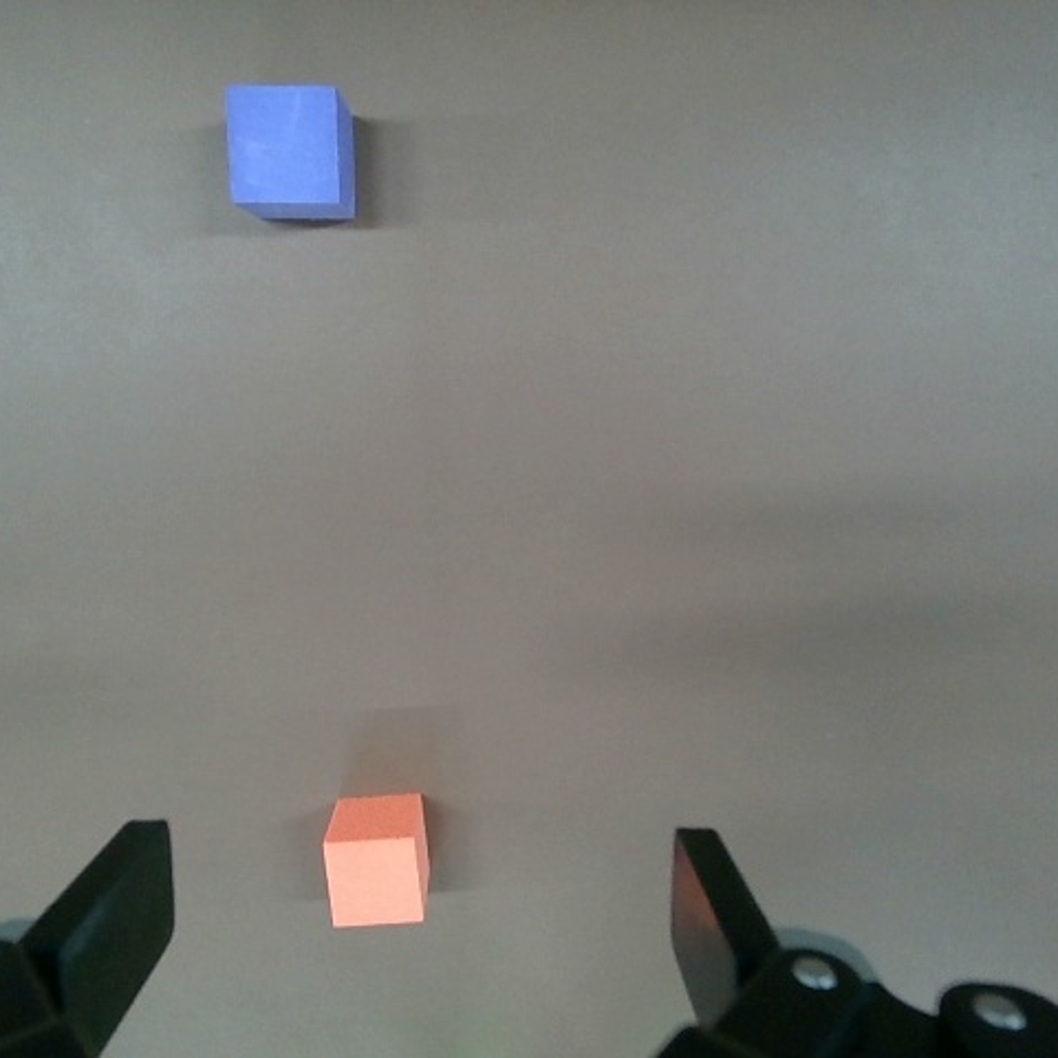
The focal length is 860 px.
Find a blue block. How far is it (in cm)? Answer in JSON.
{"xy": [287, 131], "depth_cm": 45.7}
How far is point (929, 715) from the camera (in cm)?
59.7
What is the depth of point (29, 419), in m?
0.547
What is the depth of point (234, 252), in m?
0.528
